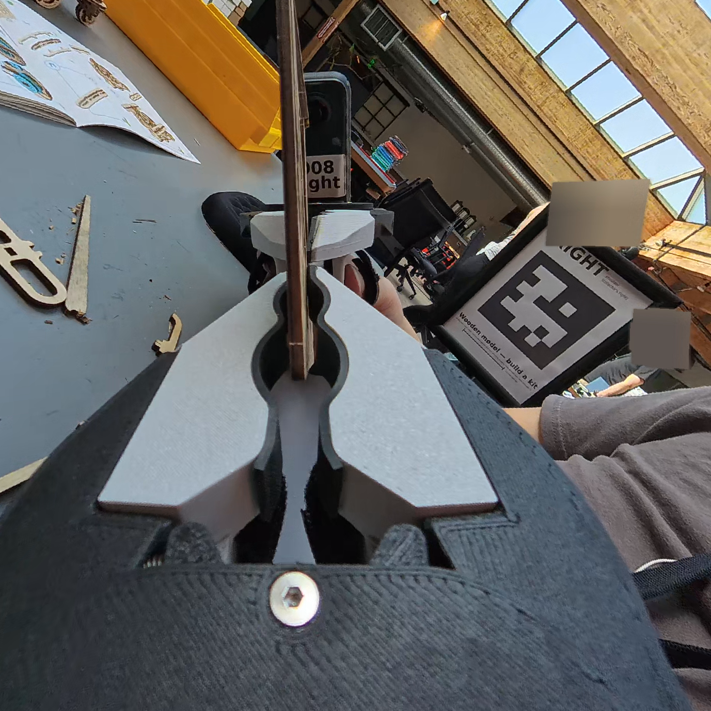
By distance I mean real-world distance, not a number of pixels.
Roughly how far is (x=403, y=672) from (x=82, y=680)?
1.34 inches

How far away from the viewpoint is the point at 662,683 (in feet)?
0.183

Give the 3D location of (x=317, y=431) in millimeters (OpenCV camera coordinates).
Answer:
(-26, 43, 257)

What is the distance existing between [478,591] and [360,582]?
0.047 feet

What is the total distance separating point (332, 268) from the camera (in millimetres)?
194

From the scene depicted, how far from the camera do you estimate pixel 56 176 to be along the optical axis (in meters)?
0.201

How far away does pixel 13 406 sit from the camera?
0.122 meters

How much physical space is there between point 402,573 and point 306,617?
13mm

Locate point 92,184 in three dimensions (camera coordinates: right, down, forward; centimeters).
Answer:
(-16.1, -10.5, 22.4)

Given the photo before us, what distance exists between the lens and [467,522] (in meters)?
0.068

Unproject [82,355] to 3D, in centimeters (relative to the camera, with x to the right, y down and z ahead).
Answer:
(-10.9, -0.1, 15.3)

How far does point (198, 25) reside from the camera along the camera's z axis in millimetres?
461

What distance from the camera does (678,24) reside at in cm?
345.2

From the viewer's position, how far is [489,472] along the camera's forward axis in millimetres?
75

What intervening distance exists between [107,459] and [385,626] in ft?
0.165

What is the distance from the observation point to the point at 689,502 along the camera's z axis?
0.284 meters
